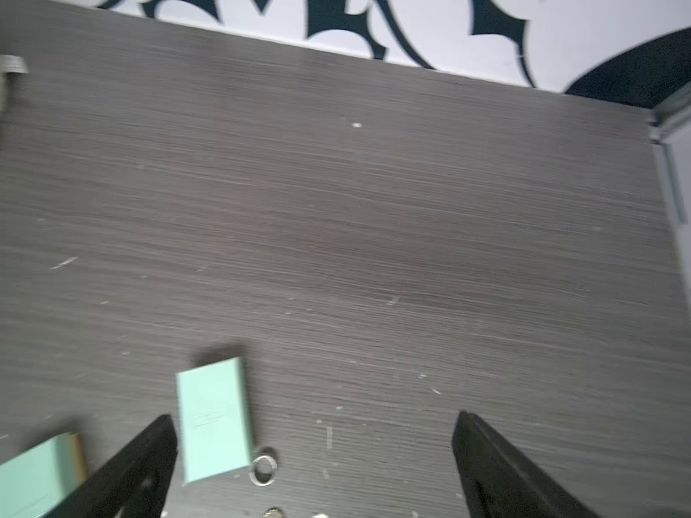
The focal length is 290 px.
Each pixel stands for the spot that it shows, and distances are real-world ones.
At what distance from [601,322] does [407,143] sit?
280 mm

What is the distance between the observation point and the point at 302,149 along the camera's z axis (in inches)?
14.05

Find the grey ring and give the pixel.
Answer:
(264, 465)

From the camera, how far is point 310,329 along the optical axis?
28.9cm

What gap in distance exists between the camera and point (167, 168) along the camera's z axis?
12.92 inches

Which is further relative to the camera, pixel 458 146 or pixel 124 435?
pixel 458 146

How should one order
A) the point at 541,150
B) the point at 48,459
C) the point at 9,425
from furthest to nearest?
the point at 541,150
the point at 9,425
the point at 48,459

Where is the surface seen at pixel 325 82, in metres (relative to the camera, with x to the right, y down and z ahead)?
(-0.029, -0.226, 0.398)

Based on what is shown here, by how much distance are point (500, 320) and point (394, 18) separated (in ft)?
1.254

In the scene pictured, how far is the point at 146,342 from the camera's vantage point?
269 mm

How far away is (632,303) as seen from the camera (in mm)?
336

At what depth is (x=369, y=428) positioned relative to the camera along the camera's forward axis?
0.268 m

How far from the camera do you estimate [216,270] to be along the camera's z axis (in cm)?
29.8

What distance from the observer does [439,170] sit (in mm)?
367

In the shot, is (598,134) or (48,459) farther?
(598,134)

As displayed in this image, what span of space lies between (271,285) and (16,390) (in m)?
0.250

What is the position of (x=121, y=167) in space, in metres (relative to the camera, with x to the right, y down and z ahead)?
(-0.265, -0.101, 0.323)

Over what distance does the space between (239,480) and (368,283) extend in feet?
0.673
